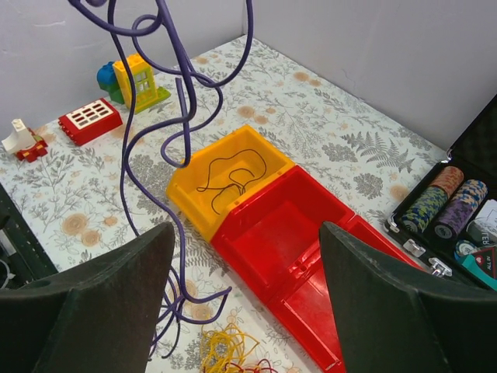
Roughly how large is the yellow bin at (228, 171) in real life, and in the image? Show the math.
Actual size ≈ 18.2 cm
Opposite edges: (184, 213), (266, 139)
Size in pixels = √((266 − 184)² + (213 − 139)²) = 110 px
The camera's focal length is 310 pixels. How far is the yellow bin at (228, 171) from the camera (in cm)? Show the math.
Distance = focal length × actual size / size in pixels = 310 × 18.2 / 110 = 51.3 cm
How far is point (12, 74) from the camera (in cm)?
58.1
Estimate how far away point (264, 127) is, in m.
0.65
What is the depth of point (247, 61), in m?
0.80
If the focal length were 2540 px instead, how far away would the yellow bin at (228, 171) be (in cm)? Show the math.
Distance = focal length × actual size / size in pixels = 2540 × 18.2 / 110 = 420.3 cm
